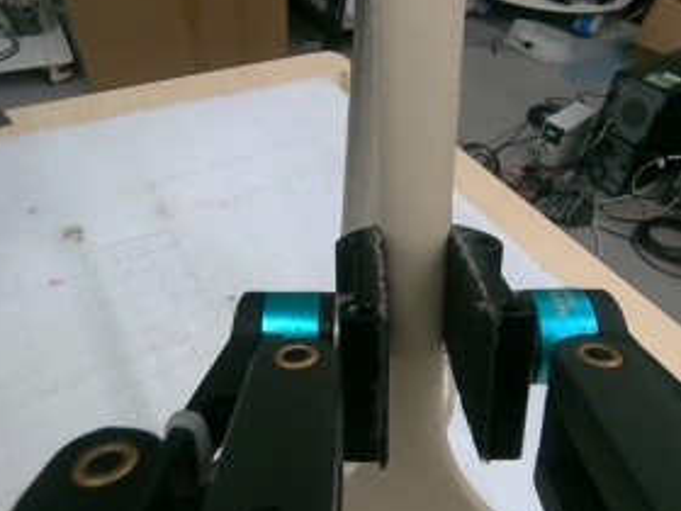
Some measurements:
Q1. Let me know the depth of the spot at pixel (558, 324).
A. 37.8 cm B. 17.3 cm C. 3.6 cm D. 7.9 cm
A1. D

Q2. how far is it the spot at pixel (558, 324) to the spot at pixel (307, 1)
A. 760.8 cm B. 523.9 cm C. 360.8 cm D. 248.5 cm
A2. D

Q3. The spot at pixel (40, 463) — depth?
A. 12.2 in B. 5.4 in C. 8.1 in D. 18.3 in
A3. A

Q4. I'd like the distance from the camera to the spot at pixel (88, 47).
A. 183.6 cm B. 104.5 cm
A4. A

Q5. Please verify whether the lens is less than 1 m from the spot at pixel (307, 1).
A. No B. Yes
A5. A

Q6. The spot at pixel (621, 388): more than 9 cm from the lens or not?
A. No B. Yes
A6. A

